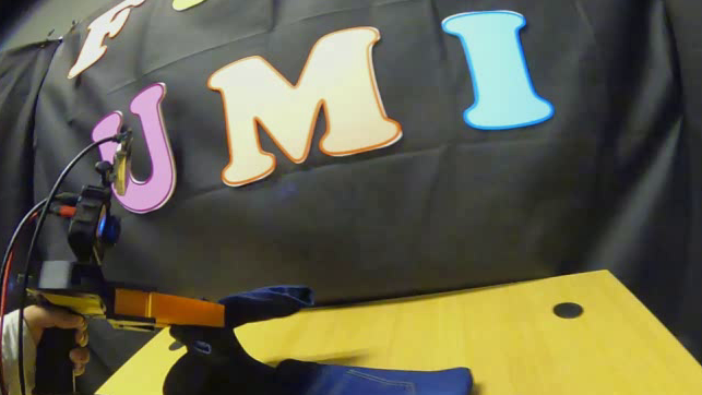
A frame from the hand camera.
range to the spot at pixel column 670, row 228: 0.61 metres
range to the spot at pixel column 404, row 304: 0.73 metres
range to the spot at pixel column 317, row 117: 0.71 metres
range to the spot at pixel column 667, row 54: 0.54 metres
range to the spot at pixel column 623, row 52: 0.57 metres
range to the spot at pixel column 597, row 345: 0.42 metres
